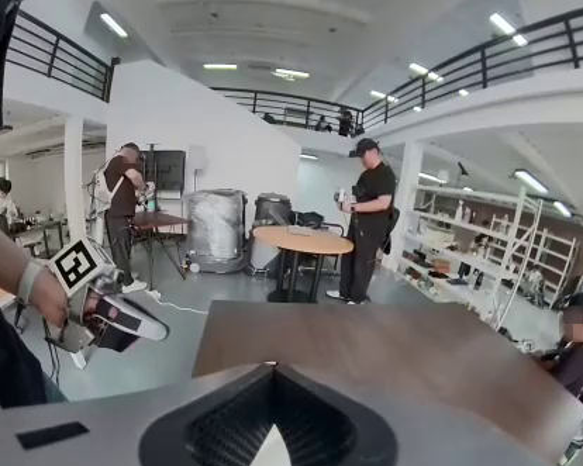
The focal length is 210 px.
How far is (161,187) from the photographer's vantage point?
346.3 centimetres

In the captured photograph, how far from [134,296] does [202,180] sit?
262.8cm

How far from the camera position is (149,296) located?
1.89 m

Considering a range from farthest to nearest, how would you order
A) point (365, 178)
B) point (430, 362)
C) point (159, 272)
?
point (159, 272)
point (365, 178)
point (430, 362)

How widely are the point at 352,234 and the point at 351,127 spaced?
16.519 ft

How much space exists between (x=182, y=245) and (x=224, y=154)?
1.90 meters

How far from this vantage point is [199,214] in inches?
98.64

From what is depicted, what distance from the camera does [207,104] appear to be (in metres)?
3.60

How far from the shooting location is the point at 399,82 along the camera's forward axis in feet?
20.08

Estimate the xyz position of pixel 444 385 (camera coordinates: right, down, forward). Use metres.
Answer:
(0.427, 0.394, 0.426)

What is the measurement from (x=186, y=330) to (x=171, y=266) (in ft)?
4.87

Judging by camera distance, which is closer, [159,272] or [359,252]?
[359,252]

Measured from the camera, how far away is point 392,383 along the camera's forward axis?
1.417ft

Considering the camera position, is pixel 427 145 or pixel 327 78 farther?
pixel 327 78

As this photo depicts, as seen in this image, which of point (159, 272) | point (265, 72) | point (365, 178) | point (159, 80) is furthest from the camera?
point (265, 72)

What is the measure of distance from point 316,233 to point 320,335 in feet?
5.99

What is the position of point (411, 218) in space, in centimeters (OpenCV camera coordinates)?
(230.0, -30.7, 385.2)

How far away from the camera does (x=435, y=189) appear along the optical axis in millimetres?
3106

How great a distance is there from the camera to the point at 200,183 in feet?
12.70

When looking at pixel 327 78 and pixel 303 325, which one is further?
pixel 327 78

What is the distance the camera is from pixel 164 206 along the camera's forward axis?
3.71 m

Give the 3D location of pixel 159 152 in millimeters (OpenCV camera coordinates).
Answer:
(-2291, -1487, 3313)

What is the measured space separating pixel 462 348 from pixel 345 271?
1794 mm
